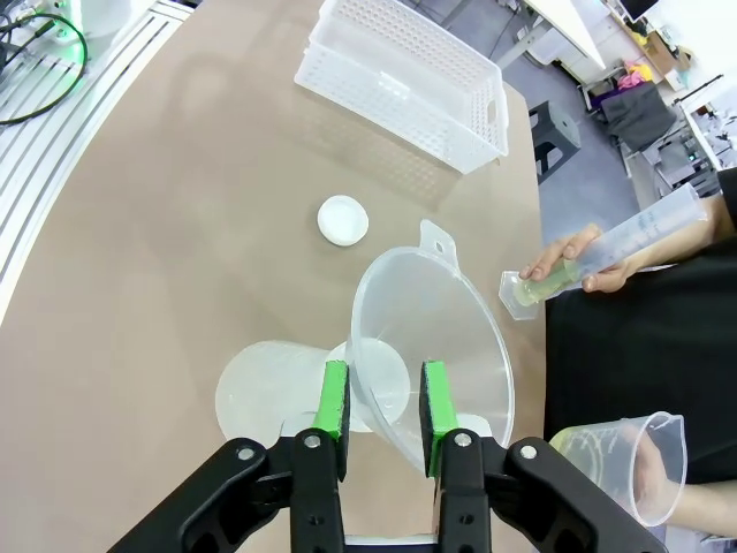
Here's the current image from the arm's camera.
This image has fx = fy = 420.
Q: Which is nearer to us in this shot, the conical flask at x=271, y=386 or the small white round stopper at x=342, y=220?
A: the conical flask
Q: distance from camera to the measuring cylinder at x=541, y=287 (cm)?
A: 47.8 cm
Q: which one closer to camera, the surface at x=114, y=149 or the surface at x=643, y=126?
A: the surface at x=114, y=149
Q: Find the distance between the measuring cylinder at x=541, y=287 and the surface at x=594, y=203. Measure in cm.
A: 277.2 cm
